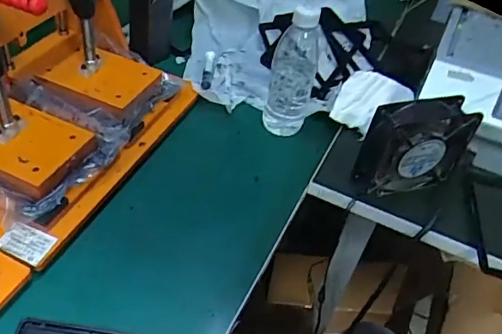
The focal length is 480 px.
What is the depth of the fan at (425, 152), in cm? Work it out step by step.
Edge pixels: (351, 176), (483, 115)
True size ~ 17.1 cm
Size in pixels = sqrt((483 - 351)**2 + (176 - 115)**2) = 145 px
Distance from the camera = focal length * true size / size in pixels = 480 * 17.1 / 145 = 56.6 cm
